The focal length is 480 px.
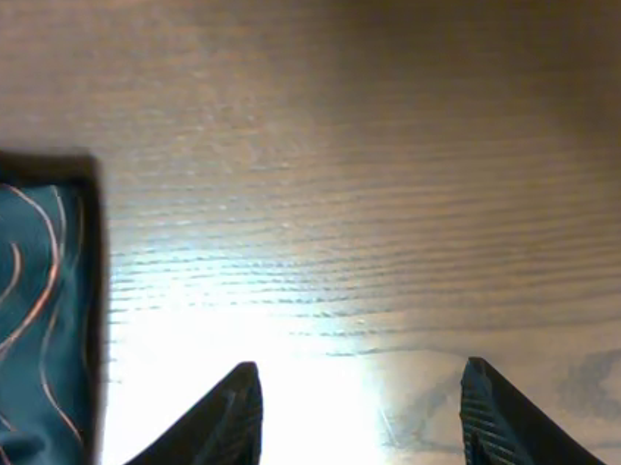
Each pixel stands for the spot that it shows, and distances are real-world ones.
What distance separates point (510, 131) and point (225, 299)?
152 millimetres

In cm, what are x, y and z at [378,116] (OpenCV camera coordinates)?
(3.0, -5.2, 20.9)

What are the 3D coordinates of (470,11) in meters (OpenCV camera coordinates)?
(0.071, -0.098, 0.203)

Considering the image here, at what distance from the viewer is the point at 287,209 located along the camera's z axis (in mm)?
215

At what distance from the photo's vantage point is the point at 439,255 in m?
0.221

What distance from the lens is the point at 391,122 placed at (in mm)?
210

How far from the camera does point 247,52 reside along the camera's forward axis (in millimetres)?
202

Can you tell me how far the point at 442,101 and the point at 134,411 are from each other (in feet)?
0.655

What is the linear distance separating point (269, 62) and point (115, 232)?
0.323 feet

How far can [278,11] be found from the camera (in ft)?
0.656

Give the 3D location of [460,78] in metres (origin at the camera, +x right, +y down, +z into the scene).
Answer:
(0.068, -0.069, 0.207)

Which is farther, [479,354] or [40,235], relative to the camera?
[479,354]

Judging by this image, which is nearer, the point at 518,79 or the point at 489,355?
the point at 518,79

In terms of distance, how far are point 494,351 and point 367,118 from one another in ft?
0.428

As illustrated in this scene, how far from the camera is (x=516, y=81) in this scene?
20.8 centimetres

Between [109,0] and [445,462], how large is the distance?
263mm

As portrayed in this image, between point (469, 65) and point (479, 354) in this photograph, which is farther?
point (479, 354)

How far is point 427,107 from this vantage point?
0.686 feet

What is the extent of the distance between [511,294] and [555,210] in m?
0.046

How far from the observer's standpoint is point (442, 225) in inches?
8.61

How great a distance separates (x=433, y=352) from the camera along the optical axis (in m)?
0.230
